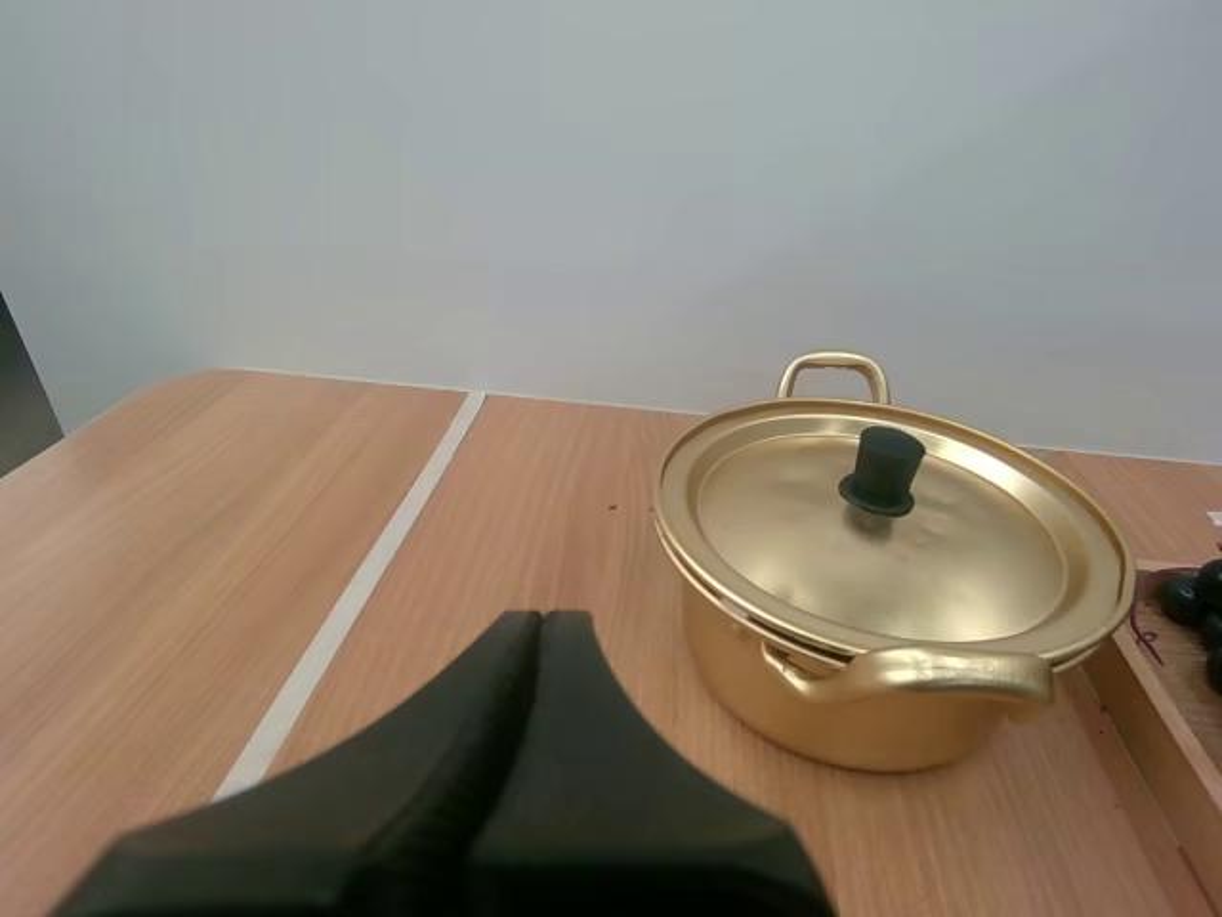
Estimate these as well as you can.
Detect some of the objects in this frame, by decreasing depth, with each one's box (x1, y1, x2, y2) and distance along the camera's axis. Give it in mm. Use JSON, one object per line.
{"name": "black round object", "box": [1159, 575, 1203, 627], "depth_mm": 322}
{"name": "wooden tray", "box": [1085, 562, 1222, 911], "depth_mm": 278}
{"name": "black round object", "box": [840, 426, 926, 518], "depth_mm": 261}
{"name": "gold metal pot", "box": [655, 353, 1134, 772], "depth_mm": 242}

